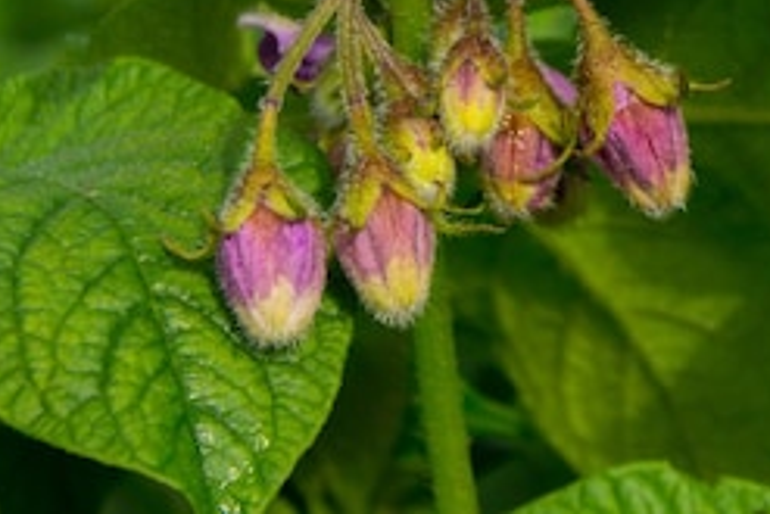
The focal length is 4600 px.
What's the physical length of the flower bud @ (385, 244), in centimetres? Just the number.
1.2

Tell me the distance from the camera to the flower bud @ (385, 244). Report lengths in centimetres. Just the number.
31.7

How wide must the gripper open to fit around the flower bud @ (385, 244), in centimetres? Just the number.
0.7

